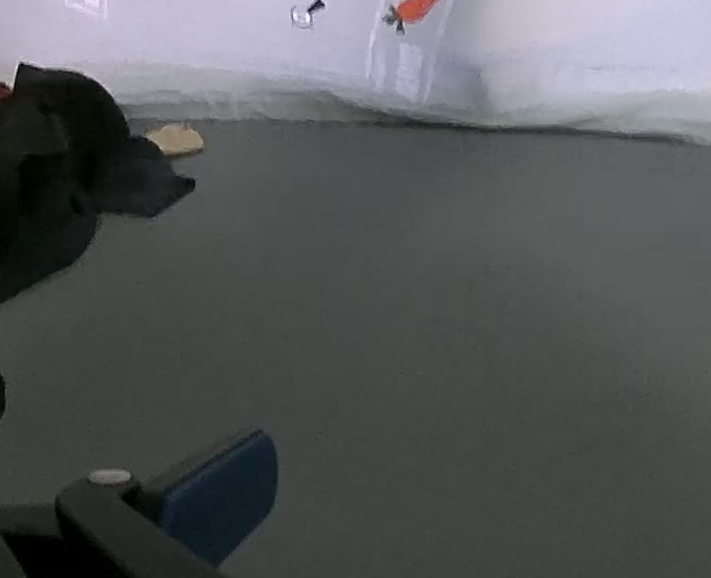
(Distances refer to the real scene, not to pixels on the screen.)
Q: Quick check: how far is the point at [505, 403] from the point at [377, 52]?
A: 50.4 cm.
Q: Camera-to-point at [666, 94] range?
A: 81.9 cm.
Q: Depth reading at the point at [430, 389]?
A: 55.0 cm.
